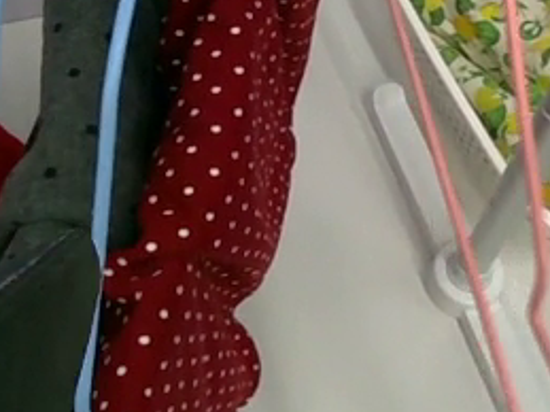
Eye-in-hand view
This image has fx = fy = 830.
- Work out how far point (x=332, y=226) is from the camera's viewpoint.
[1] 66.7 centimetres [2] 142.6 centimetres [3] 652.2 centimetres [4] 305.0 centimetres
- 1
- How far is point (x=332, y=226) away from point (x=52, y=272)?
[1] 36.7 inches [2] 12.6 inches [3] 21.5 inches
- 3
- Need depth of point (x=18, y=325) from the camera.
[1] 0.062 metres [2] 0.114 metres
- 2
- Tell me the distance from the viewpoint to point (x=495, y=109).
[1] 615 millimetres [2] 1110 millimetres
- 1
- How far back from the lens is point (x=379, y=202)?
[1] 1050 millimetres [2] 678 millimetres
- 2
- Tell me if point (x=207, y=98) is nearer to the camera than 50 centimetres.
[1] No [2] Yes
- 2
